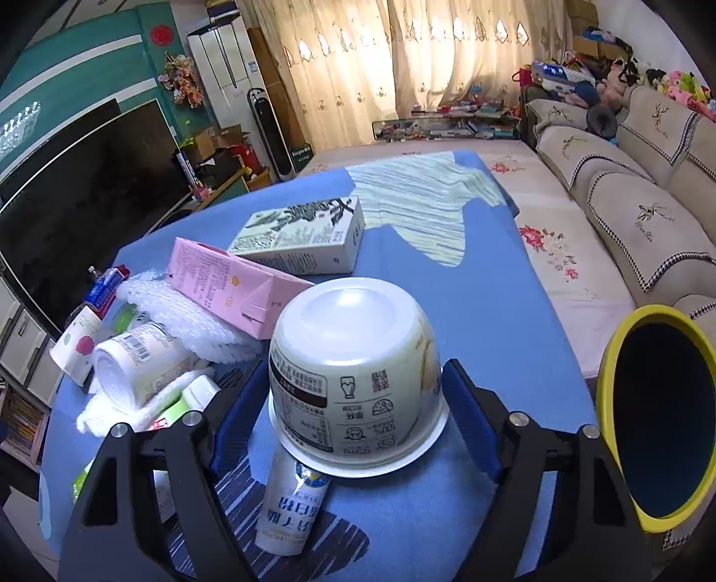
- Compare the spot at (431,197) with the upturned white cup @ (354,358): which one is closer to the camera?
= upturned white cup @ (354,358)
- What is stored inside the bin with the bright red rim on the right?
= The rim of that bin is yellow, not red, and no contents can be made out inside it.
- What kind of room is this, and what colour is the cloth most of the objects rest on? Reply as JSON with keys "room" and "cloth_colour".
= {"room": "living room", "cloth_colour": "blue"}
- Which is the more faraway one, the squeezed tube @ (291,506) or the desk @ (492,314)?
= desk
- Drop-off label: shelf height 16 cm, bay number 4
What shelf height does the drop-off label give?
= 16 cm
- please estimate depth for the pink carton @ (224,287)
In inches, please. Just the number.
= 6.4
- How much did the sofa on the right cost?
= Can't tell from the photo.
